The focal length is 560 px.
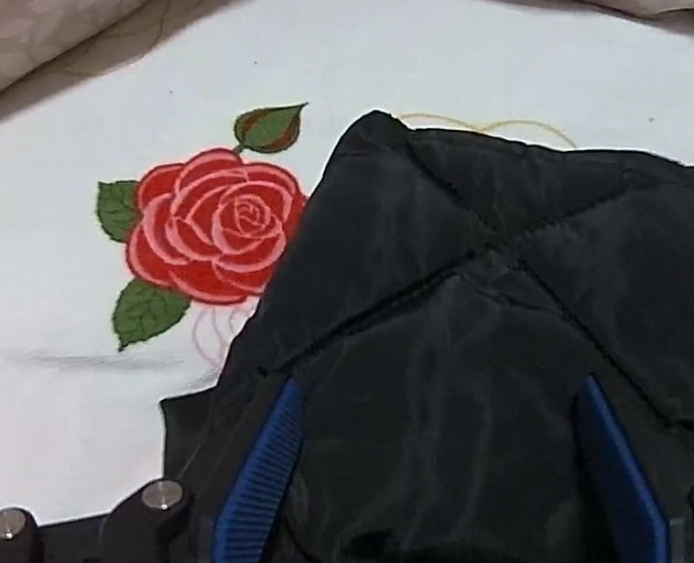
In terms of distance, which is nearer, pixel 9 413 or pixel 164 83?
pixel 9 413

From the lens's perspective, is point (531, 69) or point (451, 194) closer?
point (451, 194)

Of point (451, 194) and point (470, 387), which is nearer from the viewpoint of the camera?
point (470, 387)

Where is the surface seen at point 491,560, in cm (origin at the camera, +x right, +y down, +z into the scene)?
(2.5, 5.3, 9.4)

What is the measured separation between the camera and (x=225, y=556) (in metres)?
0.072

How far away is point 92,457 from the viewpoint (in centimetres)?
19.2

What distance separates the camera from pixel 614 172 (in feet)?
0.472

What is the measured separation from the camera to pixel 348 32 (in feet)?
1.088

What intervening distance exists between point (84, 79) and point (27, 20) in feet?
0.180

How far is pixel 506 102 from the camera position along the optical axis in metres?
0.304

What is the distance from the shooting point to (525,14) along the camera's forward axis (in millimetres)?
362

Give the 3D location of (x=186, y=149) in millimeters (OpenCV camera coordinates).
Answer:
(-83, -65, 272)

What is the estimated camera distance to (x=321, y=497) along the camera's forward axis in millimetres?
105

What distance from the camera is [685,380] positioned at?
0.370ft

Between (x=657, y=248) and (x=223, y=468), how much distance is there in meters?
0.115

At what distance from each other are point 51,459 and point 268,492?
14.3 centimetres

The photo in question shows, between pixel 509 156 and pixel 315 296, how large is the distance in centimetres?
6.5

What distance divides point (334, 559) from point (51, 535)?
2.03 inches

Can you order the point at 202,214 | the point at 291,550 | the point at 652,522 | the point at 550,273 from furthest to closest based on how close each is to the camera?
1. the point at 202,214
2. the point at 550,273
3. the point at 291,550
4. the point at 652,522

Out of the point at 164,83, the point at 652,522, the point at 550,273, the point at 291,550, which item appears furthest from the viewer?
the point at 164,83

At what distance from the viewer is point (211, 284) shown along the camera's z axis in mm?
234

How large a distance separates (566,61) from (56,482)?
36.9cm

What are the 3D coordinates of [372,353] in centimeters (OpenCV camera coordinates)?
(0.5, 1.5, 12.0)
